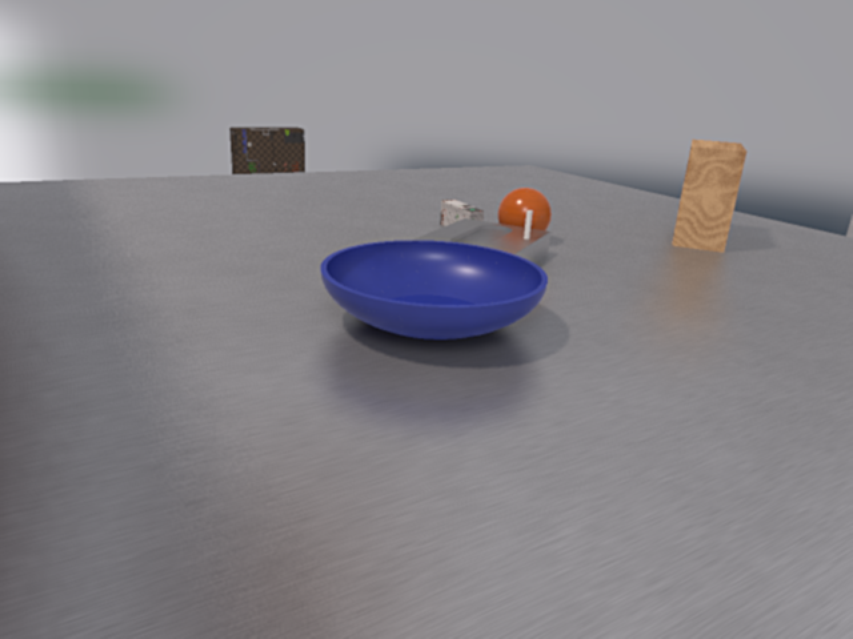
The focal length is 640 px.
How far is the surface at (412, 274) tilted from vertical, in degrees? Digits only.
54

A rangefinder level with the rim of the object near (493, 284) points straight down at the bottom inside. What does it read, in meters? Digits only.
0.040

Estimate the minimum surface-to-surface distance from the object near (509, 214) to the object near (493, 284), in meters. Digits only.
0.195

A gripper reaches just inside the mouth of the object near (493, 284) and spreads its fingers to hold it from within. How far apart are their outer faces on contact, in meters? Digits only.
0.173

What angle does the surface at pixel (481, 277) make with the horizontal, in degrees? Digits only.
41

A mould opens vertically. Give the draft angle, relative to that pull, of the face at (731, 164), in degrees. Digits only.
0

